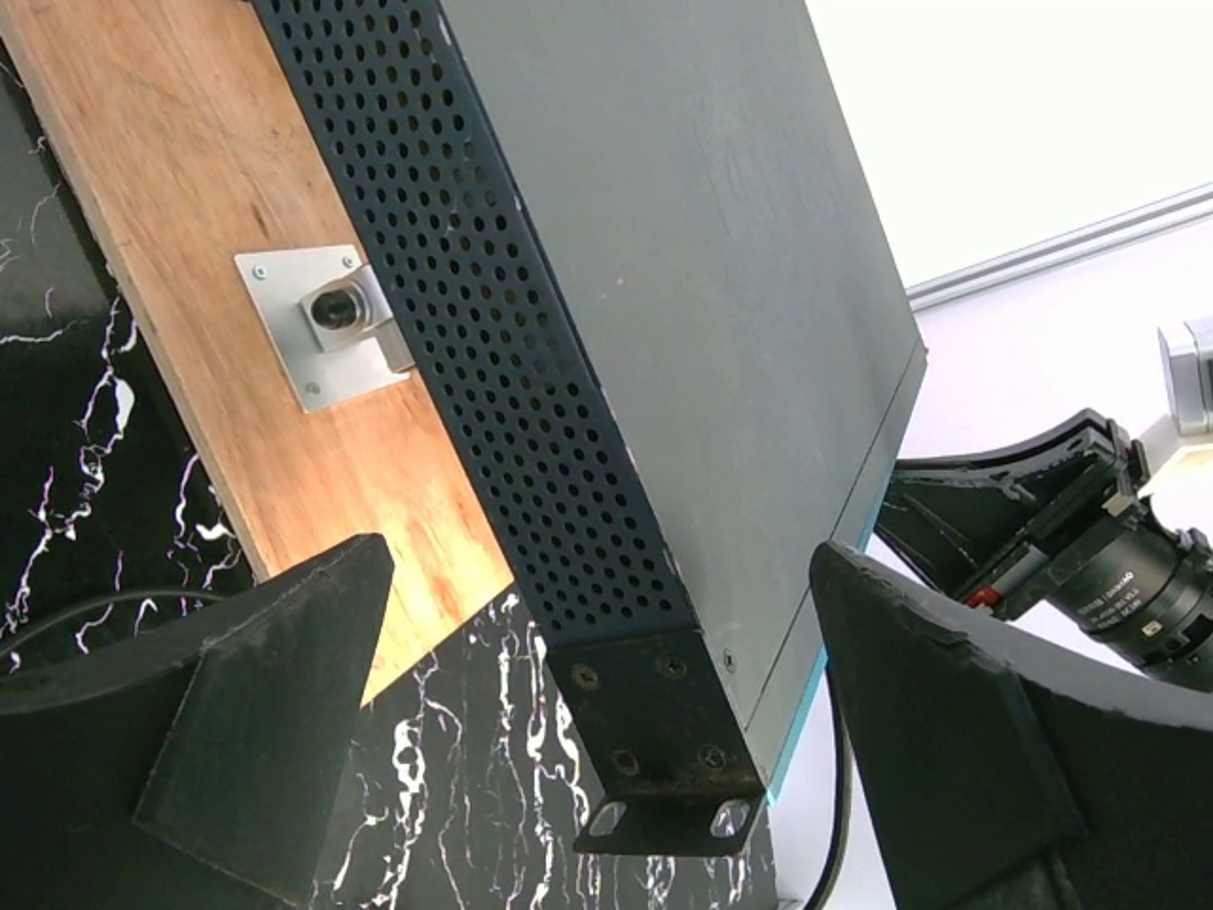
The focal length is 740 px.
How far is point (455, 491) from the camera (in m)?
0.542
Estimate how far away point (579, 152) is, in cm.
16.4
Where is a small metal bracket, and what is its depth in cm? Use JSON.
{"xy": [323, 304], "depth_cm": 43.0}
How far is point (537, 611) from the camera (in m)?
0.174
